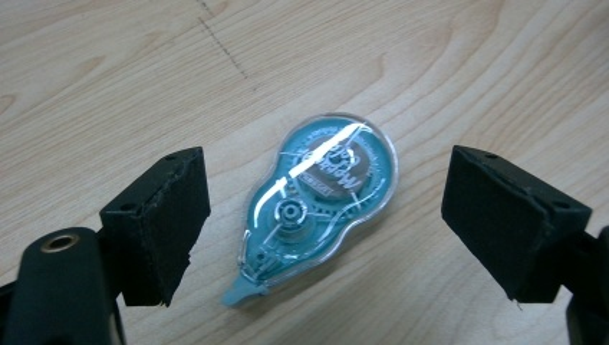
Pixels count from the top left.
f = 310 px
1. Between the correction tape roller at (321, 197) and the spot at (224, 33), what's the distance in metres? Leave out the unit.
0.126
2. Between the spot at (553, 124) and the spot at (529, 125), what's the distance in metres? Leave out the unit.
0.012
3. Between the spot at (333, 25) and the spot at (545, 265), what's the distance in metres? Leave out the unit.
0.165
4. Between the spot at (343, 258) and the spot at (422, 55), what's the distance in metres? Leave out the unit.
0.121
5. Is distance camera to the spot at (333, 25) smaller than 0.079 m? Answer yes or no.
No.
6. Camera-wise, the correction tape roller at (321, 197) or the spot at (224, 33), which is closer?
correction tape roller at (321, 197)
